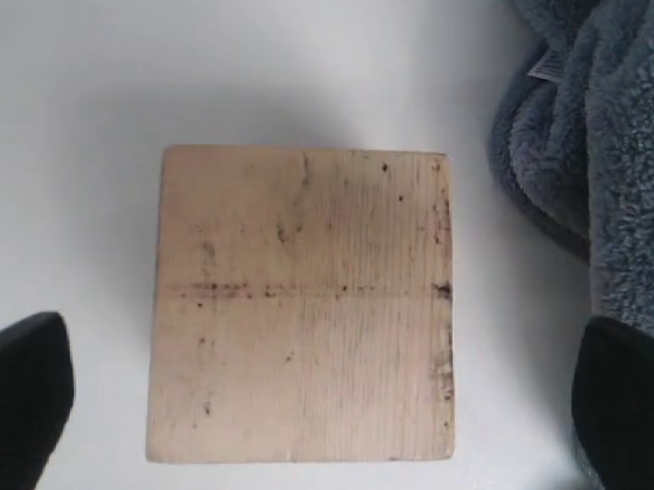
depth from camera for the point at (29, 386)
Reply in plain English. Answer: From the lens, the point at (29, 386) is about 105 mm away.
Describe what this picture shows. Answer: A square wooden block with dark specks sits on a white surface beside a fluffy blue-grey towel, with dark gripper fingers at the left and right edges.
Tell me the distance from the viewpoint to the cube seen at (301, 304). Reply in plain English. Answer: The distance from the camera to the cube seen at (301, 304) is 158 mm.
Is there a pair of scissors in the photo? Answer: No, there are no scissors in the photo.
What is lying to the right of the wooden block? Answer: A fluffy blue-grey towel
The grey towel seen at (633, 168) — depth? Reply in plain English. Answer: The distance from the camera to the grey towel seen at (633, 168) is 173 mm.
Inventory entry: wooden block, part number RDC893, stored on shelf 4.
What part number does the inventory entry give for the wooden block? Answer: RDC893
